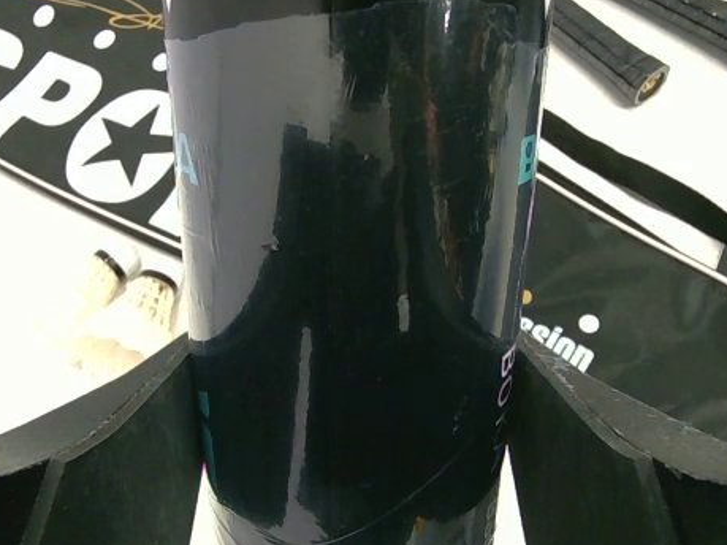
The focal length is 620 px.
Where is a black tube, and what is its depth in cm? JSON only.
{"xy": [357, 24], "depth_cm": 8.2}
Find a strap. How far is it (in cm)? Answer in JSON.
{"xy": [677, 198], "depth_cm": 37.9}
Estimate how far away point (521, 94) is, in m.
0.095
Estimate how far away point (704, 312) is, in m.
0.330
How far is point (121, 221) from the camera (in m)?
0.439
